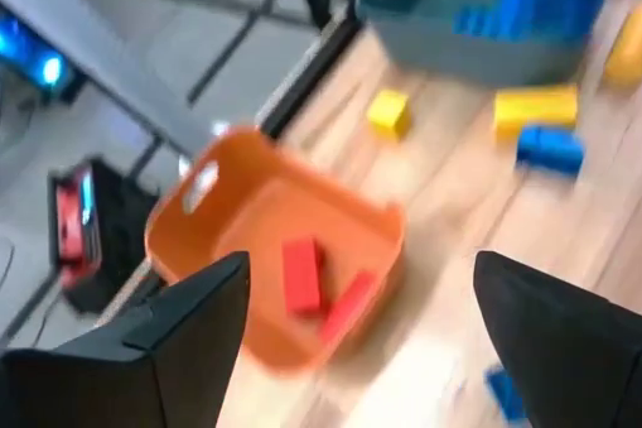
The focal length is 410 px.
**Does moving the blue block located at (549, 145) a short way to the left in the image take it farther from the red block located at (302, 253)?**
no

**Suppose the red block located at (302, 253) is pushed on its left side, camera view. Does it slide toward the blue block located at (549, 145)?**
yes

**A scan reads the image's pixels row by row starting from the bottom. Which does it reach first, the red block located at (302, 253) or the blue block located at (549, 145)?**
the red block

